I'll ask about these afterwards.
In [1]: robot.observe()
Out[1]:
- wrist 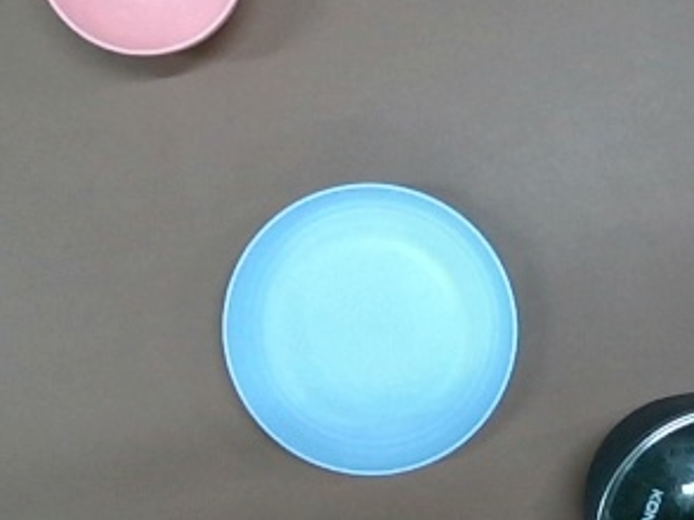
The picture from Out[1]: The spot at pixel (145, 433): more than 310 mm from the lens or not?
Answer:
Yes
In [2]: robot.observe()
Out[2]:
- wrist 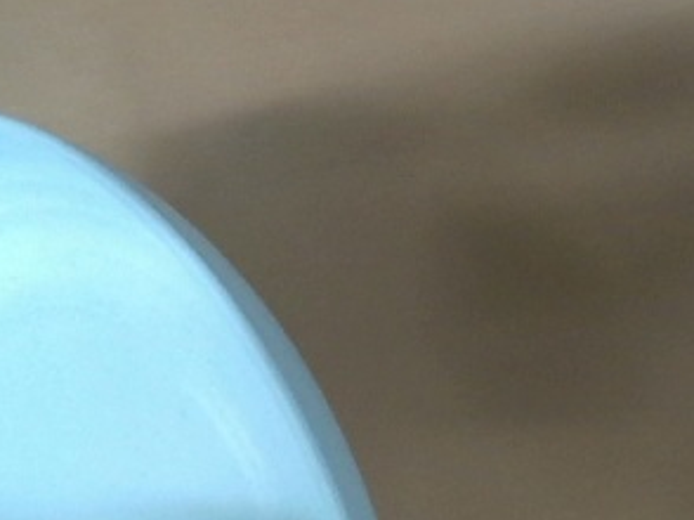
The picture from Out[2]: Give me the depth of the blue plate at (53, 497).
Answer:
229 mm
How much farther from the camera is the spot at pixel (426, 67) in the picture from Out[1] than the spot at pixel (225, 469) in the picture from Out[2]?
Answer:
438 mm
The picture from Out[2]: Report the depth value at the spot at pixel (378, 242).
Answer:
356 mm
